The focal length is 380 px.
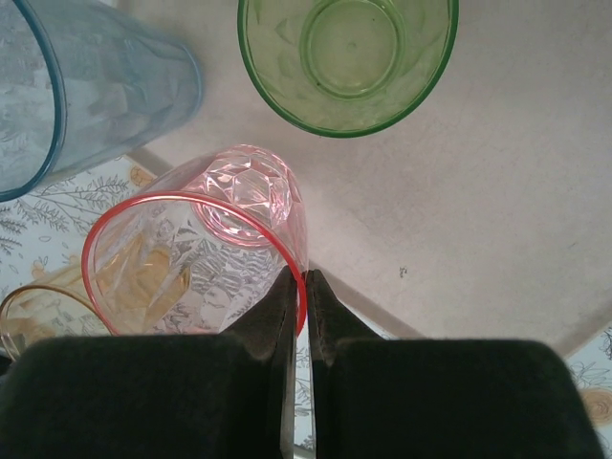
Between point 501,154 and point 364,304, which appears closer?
point 501,154

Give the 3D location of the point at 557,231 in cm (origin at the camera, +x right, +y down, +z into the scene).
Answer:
(16.3, 0.3, 24.4)

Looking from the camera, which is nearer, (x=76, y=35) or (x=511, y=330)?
(x=76, y=35)

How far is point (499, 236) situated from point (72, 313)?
0.897 feet

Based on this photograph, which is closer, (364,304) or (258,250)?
(258,250)

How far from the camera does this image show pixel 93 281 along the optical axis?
0.468ft

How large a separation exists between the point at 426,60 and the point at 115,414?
164 millimetres

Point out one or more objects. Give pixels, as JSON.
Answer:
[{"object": "red-rimmed pink glass", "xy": [205, 253]}]

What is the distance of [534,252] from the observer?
0.25m

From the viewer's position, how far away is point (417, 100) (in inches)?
5.80

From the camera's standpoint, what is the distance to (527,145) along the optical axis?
22.9 centimetres

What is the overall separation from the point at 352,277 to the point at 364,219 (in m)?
0.05

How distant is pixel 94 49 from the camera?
5.32 inches

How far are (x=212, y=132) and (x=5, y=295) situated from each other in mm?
265

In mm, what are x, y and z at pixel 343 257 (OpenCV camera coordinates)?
(26, 22, 274)

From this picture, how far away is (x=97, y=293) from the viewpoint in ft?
0.47

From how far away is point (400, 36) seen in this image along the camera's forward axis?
0.704ft

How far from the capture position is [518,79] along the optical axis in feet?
0.71
